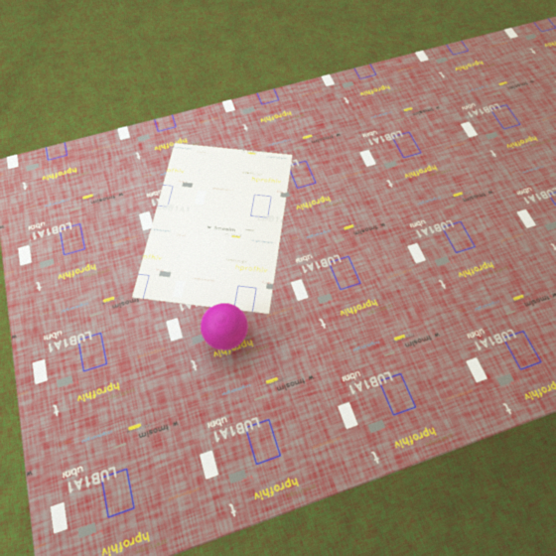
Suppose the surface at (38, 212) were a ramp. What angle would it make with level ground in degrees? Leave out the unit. 0
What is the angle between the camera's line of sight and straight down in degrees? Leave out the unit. 24
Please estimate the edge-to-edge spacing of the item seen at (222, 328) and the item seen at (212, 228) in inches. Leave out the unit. 0.7
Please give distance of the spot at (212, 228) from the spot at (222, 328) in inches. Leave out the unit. 8.0
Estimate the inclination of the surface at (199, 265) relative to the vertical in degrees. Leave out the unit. 90
